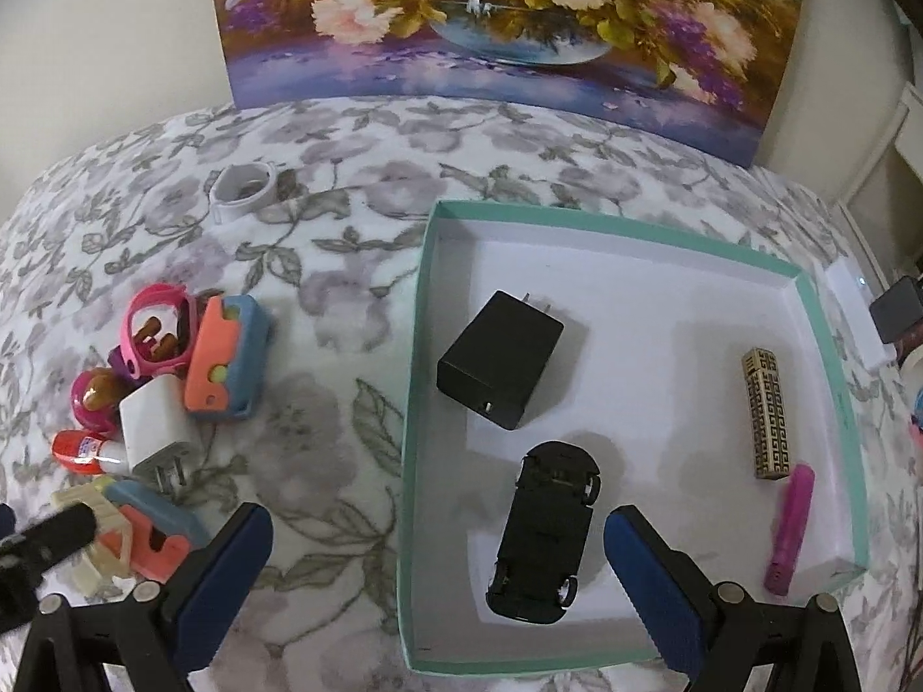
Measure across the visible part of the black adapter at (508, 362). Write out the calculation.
Actual size ≈ 3.9 cm
Edges: (459, 336), (539, 378)
Size in the image = √((539 - 459)² + (378 - 336)²) = 90 px
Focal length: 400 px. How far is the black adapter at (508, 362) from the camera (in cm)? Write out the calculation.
Depth = focal length · actual size / size in the image = 400 · 3.9 / 90 = 17.3 cm
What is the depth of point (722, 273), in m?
0.227
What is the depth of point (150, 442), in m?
0.161
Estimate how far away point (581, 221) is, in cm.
21.4
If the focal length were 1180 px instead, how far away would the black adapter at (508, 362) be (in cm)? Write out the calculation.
Depth = focal length · actual size / size in the image = 1180 · 3.9 / 90 = 51.1 cm
